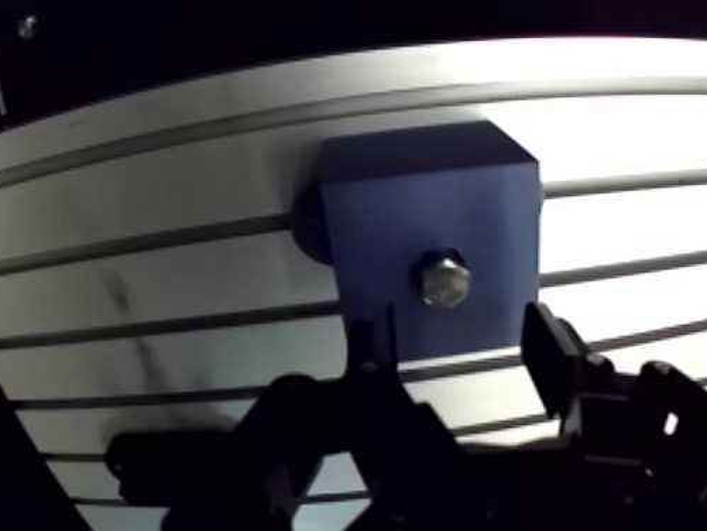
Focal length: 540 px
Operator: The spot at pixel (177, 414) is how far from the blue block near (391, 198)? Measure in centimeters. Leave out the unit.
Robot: 21.3
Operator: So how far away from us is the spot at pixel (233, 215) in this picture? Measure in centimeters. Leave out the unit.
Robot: 25.4
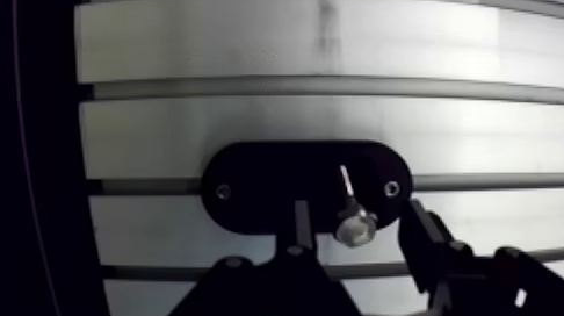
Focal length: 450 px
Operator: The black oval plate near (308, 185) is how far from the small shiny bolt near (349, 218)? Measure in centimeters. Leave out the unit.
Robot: 4.0
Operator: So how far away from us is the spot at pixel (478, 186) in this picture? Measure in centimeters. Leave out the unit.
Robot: 23.3
